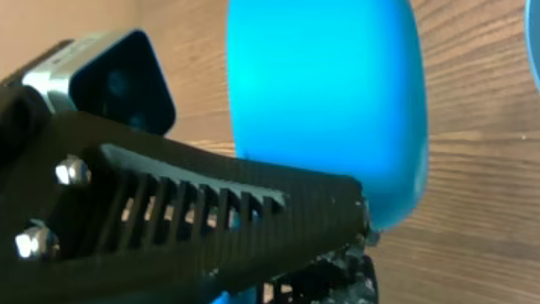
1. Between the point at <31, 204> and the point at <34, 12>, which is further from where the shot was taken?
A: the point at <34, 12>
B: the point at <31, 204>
A
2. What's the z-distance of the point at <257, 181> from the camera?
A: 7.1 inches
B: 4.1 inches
B
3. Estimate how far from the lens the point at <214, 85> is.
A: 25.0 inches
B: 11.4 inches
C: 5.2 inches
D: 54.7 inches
A
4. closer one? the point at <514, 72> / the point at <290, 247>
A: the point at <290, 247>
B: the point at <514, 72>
A
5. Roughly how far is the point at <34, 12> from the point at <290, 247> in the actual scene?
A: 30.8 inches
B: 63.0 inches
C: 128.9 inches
A
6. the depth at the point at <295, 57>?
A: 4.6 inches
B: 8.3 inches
A
